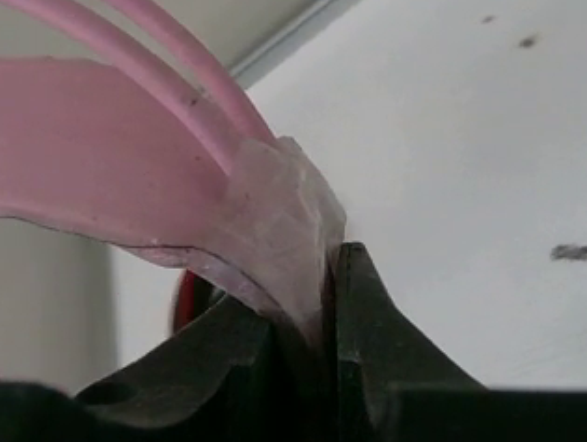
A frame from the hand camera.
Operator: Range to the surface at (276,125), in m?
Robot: 0.74
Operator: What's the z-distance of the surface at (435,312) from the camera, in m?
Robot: 0.57
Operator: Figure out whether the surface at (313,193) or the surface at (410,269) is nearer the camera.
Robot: surface at (313,193)
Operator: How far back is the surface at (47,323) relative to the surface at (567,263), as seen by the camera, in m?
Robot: 0.42
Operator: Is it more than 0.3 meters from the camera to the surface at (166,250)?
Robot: No
